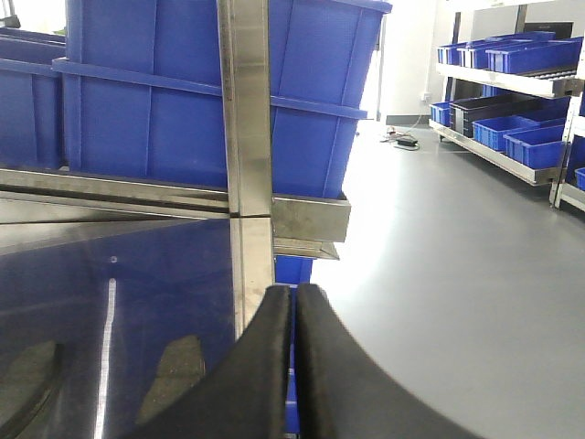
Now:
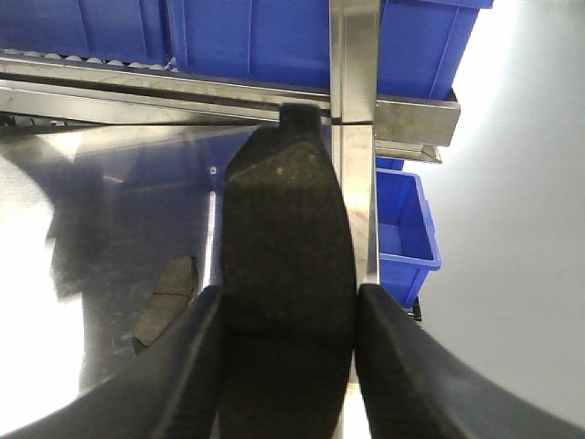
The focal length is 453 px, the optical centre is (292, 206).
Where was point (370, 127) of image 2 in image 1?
[268, 219]
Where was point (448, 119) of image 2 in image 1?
[340, 215]
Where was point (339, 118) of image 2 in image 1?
[238, 212]
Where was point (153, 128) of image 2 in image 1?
[33, 225]
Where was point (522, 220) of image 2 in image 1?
[427, 339]
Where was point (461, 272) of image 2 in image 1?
hidden
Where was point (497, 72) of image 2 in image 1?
[388, 207]
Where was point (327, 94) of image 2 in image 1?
[225, 192]
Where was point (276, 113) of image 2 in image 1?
[174, 210]
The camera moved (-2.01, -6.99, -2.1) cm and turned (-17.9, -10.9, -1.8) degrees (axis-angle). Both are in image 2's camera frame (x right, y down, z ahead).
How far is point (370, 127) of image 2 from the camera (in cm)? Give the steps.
Match in image 1: (268, 219)
Lens distortion: small
Corrected for the turn = (268, 219) rotated by (17.9, 10.9, 1.8) degrees = (358, 74)
Shift in y = 74 - 127 = -53 px
Pixels from centre = 74 - 206 = -132 px
Depth = (focal length * move down - pixels from centre * move ahead) / shift = (453 * (-6.99) - (-132) * (-2.1)) / (-53) = (-3166.47 - 277.2) / (-53) = -3443.67 / (-53) = 65.0 cm
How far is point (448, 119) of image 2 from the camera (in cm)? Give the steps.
Match in image 1: (340, 215)
Lens distortion: small
Corrected for the turn = (340, 215) rotated by (17.9, 10.9, 1.8) degrees = (437, 70)
Shift in y = 70 - 119 = -49 px
Pixels from centre = 70 - 206 = -136 px
Depth = (focal length * move down - pixels from centre * move ahead) / shift = (453 * (-6.99) - (-136) * (-2.1)) / (-49) = (-3166.47 - 285.6) / (-49) = -3452.07 / (-49) = 70.5 cm
